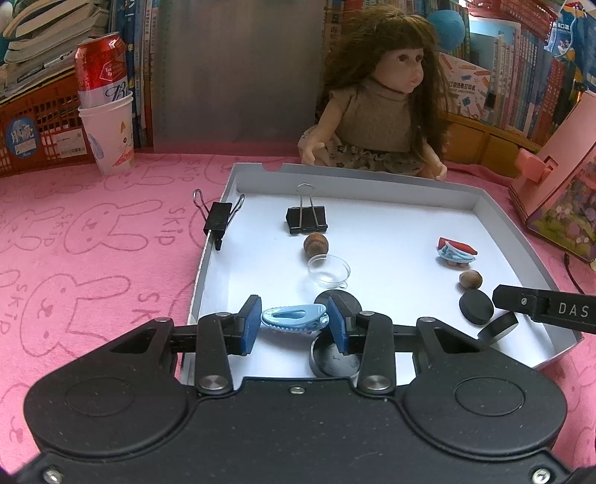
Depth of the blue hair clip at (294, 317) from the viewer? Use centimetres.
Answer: Around 15.6 cm.
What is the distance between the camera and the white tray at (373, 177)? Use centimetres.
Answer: Around 28.1 cm.
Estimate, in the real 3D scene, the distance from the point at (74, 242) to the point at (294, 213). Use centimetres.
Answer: Around 21.6 cm.
